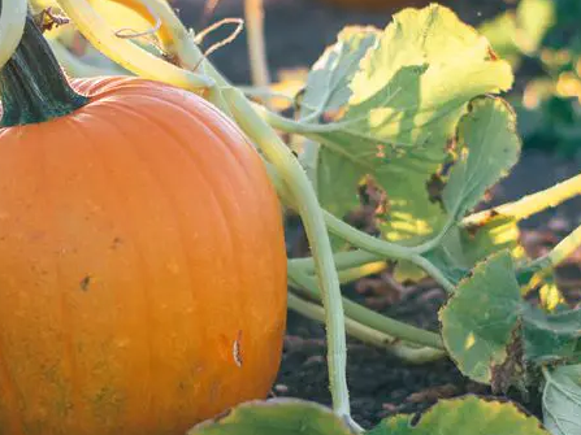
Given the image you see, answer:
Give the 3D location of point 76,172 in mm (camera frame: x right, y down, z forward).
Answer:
(-308, -65, 2076)

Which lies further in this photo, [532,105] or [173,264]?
[532,105]

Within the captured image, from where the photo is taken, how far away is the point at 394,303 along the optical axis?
2911mm

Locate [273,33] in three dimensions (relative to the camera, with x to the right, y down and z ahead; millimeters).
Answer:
(-63, -693, 5400)

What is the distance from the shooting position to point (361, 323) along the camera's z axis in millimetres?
2588

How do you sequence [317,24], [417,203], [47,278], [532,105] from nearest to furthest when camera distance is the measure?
[47,278]
[417,203]
[532,105]
[317,24]

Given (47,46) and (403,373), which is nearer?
(47,46)

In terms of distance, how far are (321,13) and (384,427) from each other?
3.84 m

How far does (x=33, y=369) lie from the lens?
2.09 metres

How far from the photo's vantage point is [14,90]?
2.17 meters

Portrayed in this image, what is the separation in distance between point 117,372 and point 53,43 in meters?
0.84

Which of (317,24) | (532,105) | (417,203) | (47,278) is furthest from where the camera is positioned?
(317,24)

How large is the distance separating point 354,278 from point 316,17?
299cm

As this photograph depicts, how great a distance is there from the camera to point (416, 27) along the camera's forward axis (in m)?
2.36

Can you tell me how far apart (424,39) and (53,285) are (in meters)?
0.74

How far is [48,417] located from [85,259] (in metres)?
0.25

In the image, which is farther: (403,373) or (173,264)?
(403,373)

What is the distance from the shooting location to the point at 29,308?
2.06m

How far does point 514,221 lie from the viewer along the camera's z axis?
2.52 metres

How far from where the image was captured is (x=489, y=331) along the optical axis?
2235mm

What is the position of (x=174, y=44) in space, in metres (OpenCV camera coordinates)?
(-0.20, -0.29, 2.43)

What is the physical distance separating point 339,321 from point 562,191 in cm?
57

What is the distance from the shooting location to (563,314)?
7.75 feet
